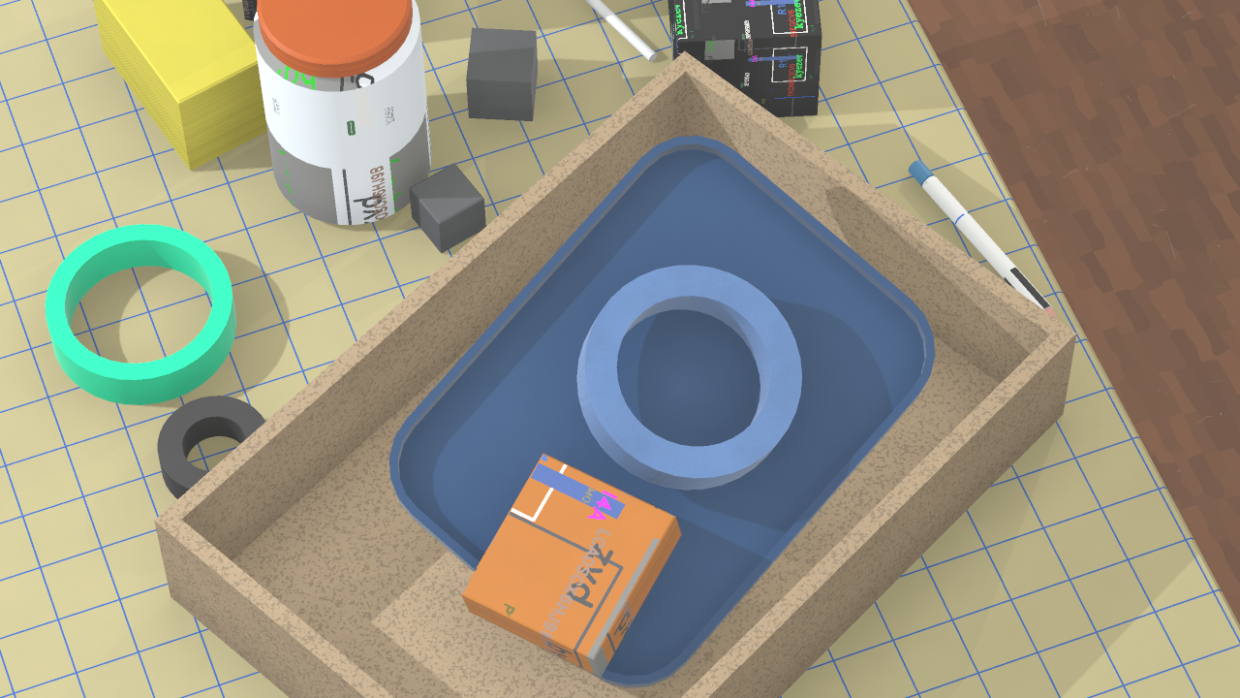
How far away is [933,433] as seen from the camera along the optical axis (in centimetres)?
195.7

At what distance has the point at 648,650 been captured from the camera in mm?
1880

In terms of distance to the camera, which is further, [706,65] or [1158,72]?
[1158,72]

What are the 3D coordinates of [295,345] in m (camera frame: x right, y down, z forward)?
(-0.167, -0.002, 1.993)

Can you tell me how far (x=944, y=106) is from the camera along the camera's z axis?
6.800ft

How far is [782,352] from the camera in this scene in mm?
1885

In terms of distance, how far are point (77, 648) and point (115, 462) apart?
107mm

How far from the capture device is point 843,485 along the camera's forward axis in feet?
6.369

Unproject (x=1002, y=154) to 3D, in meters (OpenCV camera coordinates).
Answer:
(0.278, -0.141, 2.810)

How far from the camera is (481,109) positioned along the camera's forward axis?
2063 millimetres

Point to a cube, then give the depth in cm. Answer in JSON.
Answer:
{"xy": [502, 74], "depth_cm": 204.3}

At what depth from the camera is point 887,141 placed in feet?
6.760

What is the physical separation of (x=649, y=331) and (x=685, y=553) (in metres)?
0.112

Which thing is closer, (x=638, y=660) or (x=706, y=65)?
(x=638, y=660)

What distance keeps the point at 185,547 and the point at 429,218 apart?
0.841 ft

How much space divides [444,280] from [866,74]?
0.972 ft

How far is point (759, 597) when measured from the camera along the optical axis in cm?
190.6

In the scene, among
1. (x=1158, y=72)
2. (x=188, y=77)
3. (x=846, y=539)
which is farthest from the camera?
(x=1158, y=72)
